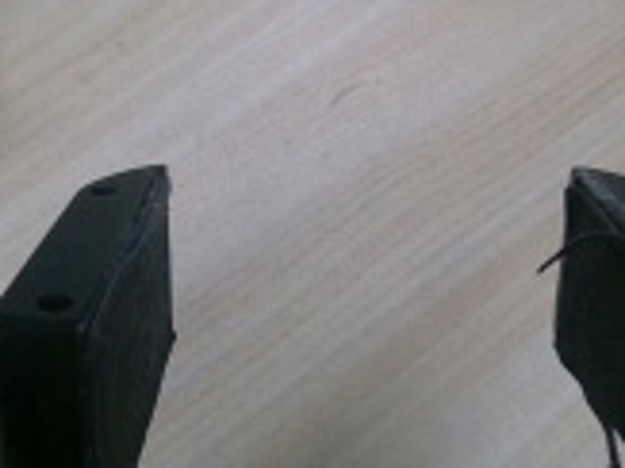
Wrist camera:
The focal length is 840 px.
Input: How much distance separates the camera from the surface at (182, 1)?
[A] 31 cm
[B] 18 cm
[C] 53 cm
Output: B
Input: How much distance separates the camera from the surface at (511, 270)?
[A] 23 cm
[B] 16 cm
Output: B
Input: How much distance separates the camera from the surface at (531, 47)?
[A] 18 cm
[B] 55 cm
[C] 31 cm
Output: A
Input: How much distance separates the camera from the surface at (534, 201)?
[A] 3 cm
[B] 5 cm
[C] 9 cm
[D] 16 cm
Output: D
Input: How much distance separates the camera from the surface at (293, 74)?
[A] 17 cm
[B] 27 cm
[C] 41 cm
Output: A
Input: How much distance separates the camera from the surface at (569, 93)?
[A] 18 cm
[B] 75 cm
[C] 36 cm
Output: A
Input: What's the length of the vector from the surface at (531, 47) to the surface at (182, 1)?
[A] 36 cm
[B] 8 cm
[C] 17 cm
[D] 4 cm
Output: B
Input: Estimate, in the real 3D scene, the distance from the surface at (293, 74) to the surface at (366, 316).
[A] 14 cm
[B] 23 cm
[C] 9 cm
[D] 5 cm
Output: D
